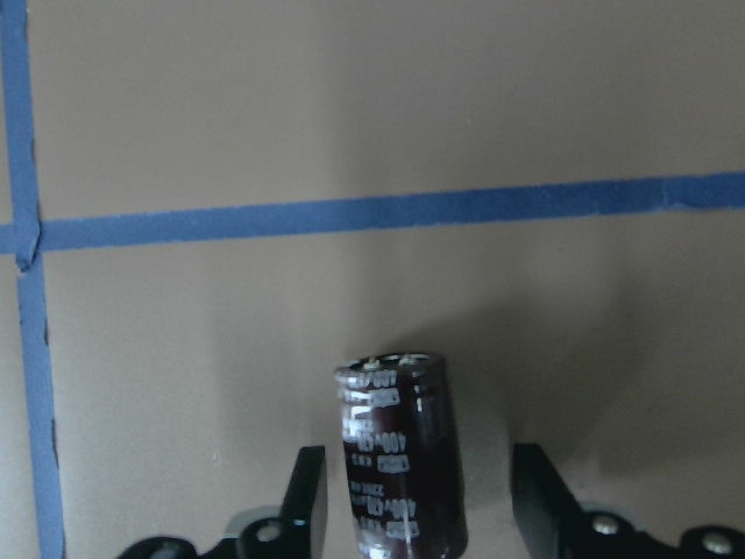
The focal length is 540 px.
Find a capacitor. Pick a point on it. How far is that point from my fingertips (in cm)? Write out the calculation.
Where the fingertips would meet: at (417, 474), depth ≈ 16.0 cm
Capacitor: at (404, 474), depth ≈ 13.2 cm
Ahead = object depth − fingertip depth = 13.2 − 16.0 = -2.8 cm
Right of the fingertips ≈ -0.5 cm
Down from the fingertips ≈ -1.0 cm
Total distance = √(ahead² + right² + down²) = √((-2.8)² + (-0.5)² + (-1.0)²) = 3.0 cm
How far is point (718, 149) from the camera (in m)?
0.148
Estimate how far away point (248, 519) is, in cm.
16.9
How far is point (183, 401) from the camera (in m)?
0.171
